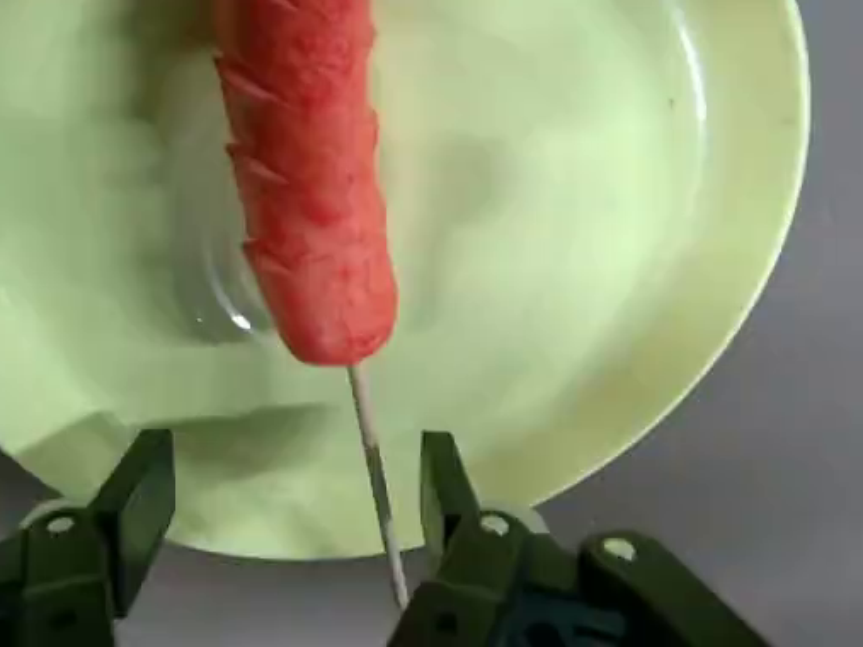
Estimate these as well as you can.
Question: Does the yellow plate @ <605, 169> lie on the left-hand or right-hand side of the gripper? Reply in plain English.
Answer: The yellow plate @ <605, 169> is positioned to the gripper's right.

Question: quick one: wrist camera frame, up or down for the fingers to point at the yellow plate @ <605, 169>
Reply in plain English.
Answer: From the wrist cam's viewpoint, getting the tool on the yellow plate @ <605, 169> means going up.

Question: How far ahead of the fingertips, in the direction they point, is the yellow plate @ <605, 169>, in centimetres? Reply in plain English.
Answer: In the pointing direction, the distance still to close between the jaws and the yellow plate @ <605, 169> is 0.7 cm.

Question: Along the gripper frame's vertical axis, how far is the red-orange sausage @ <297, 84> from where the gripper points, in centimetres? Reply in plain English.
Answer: In the gripper's frame, the red-orange sausage @ <297, 84>'s up/down displacement from the approach line is 8.2 cm up.

